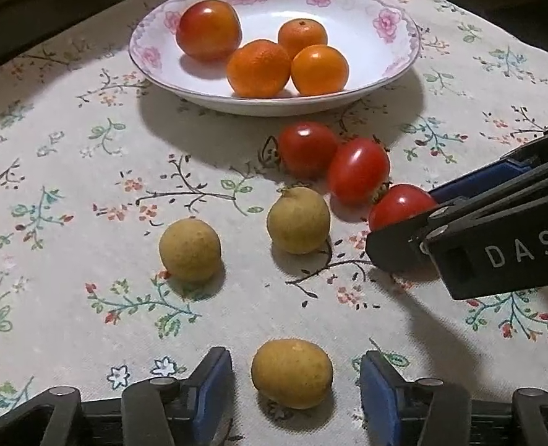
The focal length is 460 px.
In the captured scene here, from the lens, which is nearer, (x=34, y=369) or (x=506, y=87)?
(x=34, y=369)

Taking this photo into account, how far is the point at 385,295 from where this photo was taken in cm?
18.7

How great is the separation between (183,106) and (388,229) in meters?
0.158

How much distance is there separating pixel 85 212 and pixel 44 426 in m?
0.150

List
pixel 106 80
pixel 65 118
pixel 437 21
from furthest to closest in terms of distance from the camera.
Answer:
pixel 437 21
pixel 106 80
pixel 65 118

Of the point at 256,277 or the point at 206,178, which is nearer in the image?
the point at 256,277

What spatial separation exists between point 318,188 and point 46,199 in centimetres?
14.3

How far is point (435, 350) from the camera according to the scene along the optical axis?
169 millimetres

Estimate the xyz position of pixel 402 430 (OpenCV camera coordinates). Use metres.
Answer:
(0.029, 0.047, 0.095)

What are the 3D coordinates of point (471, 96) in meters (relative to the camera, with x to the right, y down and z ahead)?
(0.130, -0.086, 0.280)

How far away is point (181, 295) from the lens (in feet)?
0.614

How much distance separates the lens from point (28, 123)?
0.270 m

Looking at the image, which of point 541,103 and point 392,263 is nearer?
point 392,263

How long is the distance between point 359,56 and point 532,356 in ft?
0.714

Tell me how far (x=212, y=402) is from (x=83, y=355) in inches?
3.21

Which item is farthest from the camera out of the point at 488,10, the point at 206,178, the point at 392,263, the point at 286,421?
the point at 488,10

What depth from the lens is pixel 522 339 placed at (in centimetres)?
17.0

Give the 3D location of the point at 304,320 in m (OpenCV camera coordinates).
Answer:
(0.012, 0.038, 0.179)

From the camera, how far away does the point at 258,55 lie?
9.59 inches

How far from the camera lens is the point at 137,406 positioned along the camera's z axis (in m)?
0.091

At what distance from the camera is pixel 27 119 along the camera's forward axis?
274 mm

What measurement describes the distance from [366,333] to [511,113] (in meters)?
0.192

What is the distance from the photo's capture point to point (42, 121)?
27.2 centimetres
